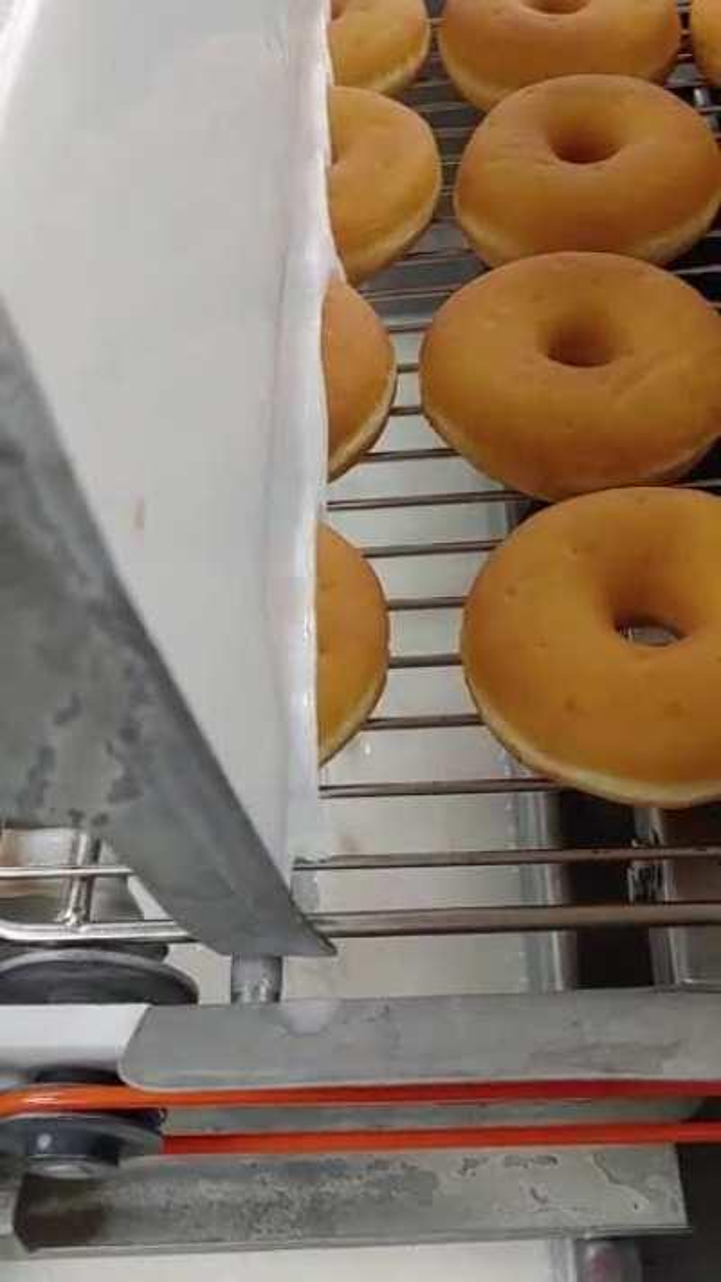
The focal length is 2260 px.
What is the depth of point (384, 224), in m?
0.838
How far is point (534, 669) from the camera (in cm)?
68.9
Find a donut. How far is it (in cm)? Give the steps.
Position in the image: (346, 641)
Opposite edges: (334, 754), (345, 540)
Size in pixels = √((345 - 334)² + (754 - 540)²) = 214 px
Actual size ≈ 6.7 cm
Distance = focal length · actual size / size in pixels = 2260 · 6.7 / 214 = 70.8 cm
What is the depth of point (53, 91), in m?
0.430
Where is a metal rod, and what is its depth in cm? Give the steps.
Position in the image: (437, 788)
Opposite edges: (321, 792), (559, 785)
Size in pixels = √((559 - 321)² + (792 - 785)²) = 238 px
Actual size ≈ 7.4 cm
Distance = focal length · actual size / size in pixels = 2260 · 7.4 / 238 = 70.3 cm
